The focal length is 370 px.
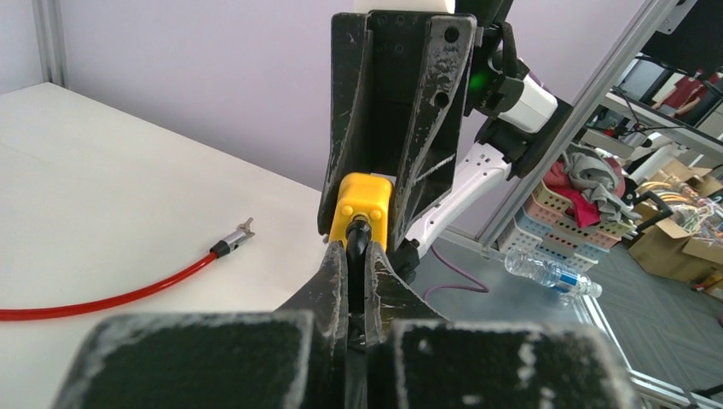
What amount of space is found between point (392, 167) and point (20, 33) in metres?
0.875

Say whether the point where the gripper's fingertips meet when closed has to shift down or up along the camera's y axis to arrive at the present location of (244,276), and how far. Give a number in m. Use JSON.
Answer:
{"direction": "down", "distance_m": 0.090}

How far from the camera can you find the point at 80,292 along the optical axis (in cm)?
44.7

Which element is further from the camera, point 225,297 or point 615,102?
point 615,102

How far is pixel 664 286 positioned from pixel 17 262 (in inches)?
148.14

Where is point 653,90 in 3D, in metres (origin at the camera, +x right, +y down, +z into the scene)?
(0.616, -0.244, 0.771)

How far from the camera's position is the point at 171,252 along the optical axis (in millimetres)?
540

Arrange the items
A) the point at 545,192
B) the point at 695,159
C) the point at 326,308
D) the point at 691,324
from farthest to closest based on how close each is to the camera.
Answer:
the point at 695,159
the point at 691,324
the point at 545,192
the point at 326,308

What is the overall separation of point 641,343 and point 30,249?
279.3cm

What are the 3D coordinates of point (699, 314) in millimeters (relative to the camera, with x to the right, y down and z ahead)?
(2502, 816, 2710)

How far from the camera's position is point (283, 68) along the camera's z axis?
2.415 ft

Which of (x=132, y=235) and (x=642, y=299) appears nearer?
(x=132, y=235)

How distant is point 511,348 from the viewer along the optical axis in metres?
0.032

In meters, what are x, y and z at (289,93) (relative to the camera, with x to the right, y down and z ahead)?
(-0.155, -0.233, 0.761)

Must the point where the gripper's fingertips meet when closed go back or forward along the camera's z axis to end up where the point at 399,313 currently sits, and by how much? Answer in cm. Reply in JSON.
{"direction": "back", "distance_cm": 7.1}

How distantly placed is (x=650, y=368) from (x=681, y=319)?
0.876m

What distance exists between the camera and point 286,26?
0.694 meters

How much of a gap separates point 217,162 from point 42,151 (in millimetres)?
279

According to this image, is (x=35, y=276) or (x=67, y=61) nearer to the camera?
(x=35, y=276)

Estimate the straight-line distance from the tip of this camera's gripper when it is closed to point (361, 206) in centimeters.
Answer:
1.8

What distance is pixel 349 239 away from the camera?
14.1 cm

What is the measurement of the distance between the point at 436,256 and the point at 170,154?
0.574 m

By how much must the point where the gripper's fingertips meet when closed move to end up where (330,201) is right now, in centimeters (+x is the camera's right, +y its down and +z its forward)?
(-1.5, -2.0, 3.9)

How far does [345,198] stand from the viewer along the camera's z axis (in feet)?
0.517

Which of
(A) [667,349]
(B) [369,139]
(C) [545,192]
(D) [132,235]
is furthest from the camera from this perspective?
(A) [667,349]

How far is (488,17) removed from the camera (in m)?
0.253

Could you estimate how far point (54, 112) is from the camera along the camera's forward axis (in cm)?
69.5
